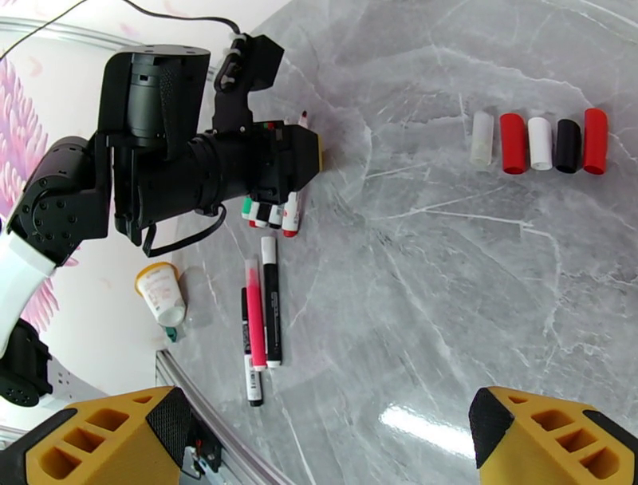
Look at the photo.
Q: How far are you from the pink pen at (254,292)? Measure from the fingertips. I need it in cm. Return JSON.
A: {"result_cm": 31.1}
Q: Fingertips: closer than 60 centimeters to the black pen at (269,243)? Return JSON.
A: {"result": true}
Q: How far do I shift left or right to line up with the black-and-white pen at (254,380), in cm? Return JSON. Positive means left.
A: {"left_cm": 8.7}
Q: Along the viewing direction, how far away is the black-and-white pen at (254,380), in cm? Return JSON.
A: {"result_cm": 36.2}
